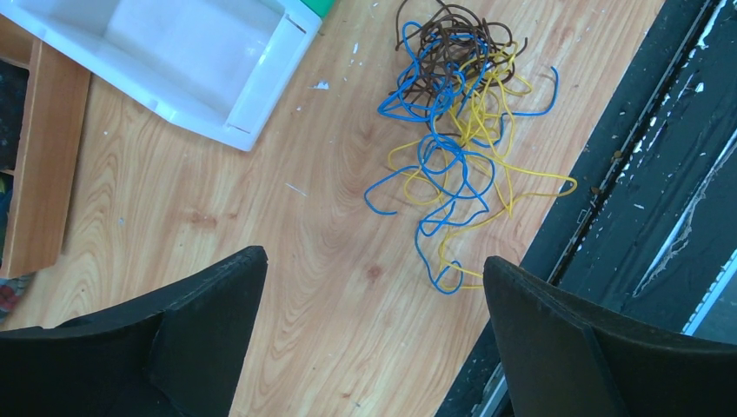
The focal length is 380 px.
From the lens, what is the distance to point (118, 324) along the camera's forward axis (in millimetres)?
71

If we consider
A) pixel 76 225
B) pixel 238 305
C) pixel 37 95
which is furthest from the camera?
pixel 76 225

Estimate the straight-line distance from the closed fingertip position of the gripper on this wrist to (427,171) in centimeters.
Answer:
19.1

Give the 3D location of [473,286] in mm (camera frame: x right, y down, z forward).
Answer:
(90, 68, 343)

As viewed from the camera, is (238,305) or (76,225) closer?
(238,305)

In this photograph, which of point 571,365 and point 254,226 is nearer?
point 571,365

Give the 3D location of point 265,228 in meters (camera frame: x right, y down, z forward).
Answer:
(-0.102, 0.015, 0.349)

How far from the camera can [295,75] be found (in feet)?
1.06

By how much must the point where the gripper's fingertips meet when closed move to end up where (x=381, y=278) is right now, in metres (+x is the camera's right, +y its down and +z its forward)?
(0.007, 0.043, 0.200)

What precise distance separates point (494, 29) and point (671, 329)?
0.31m

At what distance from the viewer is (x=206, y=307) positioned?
0.323 feet

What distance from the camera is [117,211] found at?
14.02 inches

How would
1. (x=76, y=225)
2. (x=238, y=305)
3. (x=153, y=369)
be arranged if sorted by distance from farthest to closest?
(x=76, y=225), (x=238, y=305), (x=153, y=369)

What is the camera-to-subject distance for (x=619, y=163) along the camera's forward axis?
0.32 meters

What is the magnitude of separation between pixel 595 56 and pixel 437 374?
0.32 metres

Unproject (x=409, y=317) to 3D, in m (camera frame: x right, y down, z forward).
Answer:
(0.033, 0.099, 0.354)

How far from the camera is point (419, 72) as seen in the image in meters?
0.28

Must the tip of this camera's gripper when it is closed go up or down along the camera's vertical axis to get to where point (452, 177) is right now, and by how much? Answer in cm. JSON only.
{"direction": "up", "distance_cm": 4.9}

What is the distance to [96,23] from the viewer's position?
0.31 m

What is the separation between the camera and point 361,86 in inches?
12.66

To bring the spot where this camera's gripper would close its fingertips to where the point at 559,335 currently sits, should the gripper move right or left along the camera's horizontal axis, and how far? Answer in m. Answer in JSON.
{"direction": "right", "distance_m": 0.044}

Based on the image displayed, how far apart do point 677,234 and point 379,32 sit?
1.013 feet

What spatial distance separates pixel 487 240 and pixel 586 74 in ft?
0.53

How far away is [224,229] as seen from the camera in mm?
352

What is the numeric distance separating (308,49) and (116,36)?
0.558 ft

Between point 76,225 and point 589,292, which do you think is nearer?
point 589,292

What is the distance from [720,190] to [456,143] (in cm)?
23.3
